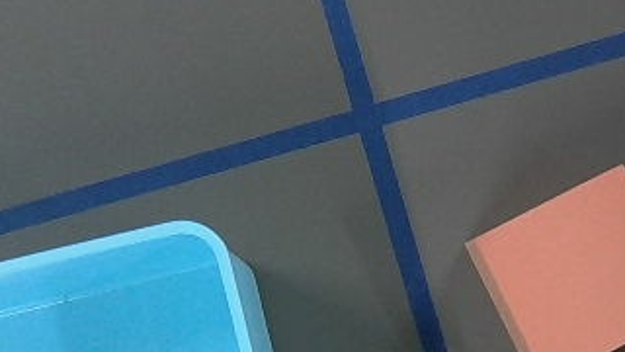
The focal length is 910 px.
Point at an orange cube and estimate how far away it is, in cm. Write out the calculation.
Pixel: (581, 274)
Edge pixels: (543, 204), (617, 349)
Size in pixels = sqrt((617 - 543)**2 + (349 - 204)**2) = 163 px
Physical size ~ 6.1 cm
Distance = focal length * physical size / size in pixels = 910 * 6.1 / 163 = 34.1 cm
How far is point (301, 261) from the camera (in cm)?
39.2
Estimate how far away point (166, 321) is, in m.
0.39
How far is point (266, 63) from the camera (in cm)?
39.1
